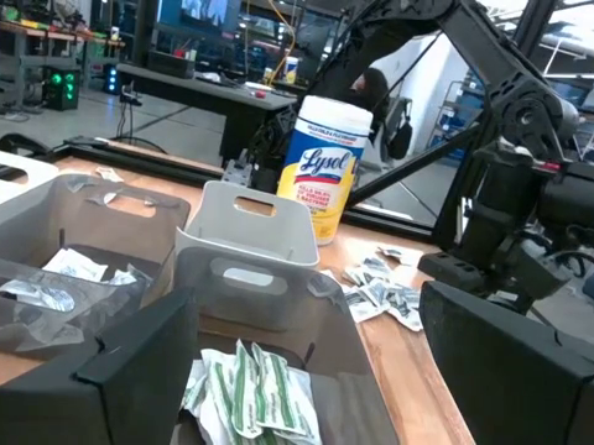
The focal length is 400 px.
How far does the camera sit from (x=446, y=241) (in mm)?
803

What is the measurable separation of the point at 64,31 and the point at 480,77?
448.4 cm

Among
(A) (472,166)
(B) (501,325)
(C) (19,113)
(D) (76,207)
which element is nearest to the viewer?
(B) (501,325)

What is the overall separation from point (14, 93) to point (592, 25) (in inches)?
229.84

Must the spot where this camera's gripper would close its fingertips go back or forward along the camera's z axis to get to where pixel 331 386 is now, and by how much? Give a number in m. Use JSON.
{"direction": "forward", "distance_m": 0.209}

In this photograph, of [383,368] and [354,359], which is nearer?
[354,359]

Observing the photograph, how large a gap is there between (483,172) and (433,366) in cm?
48.7

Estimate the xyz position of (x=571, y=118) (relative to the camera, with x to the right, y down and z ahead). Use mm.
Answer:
(275, -105, 420)

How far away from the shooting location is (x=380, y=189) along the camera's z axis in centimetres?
78.8

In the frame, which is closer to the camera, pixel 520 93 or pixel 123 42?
pixel 520 93

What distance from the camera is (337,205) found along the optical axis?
618mm

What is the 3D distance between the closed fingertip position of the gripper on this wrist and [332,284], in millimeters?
243

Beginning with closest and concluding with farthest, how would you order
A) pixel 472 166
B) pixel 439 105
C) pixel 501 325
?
pixel 501 325
pixel 472 166
pixel 439 105

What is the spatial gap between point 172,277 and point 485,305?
0.310 metres

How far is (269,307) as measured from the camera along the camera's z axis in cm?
36.2

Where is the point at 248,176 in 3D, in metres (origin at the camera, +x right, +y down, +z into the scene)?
(-0.095, -0.089, 0.769)

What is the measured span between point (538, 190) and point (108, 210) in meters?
0.460

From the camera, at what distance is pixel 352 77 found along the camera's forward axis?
0.617 metres

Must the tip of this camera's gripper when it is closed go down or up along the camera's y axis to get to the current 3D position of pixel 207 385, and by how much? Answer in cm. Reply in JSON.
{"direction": "down", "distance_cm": 9.2}

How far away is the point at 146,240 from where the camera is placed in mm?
441

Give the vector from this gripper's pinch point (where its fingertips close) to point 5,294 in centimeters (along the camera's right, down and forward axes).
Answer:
(-20.2, 3.0, 14.9)

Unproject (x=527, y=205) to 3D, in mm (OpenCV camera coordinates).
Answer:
(242, -18, 437)

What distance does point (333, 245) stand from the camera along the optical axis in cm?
65.1

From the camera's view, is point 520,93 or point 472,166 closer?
point 520,93

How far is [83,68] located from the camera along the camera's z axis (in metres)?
4.445

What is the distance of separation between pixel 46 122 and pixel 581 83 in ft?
18.035

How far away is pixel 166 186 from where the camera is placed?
2.298 ft
